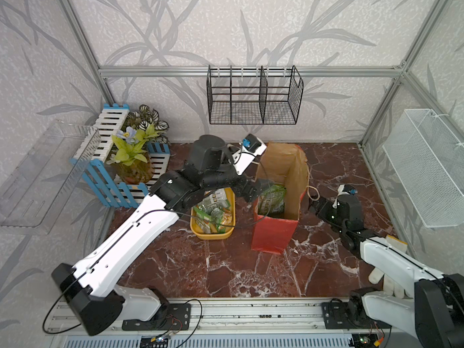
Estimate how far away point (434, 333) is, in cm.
41.2
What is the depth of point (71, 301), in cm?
42.5
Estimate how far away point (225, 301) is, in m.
0.804
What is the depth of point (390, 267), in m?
0.533
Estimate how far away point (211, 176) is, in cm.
53.2
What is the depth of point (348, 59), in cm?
95.9
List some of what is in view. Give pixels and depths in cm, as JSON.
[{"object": "potted artificial plant", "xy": [132, 155], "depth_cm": 85.1}]
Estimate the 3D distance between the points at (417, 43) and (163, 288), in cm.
122.3
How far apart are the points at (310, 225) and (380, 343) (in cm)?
39.0
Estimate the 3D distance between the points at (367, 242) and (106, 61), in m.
1.074
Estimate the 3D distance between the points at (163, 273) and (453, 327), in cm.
75.8
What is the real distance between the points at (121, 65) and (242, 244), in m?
0.833
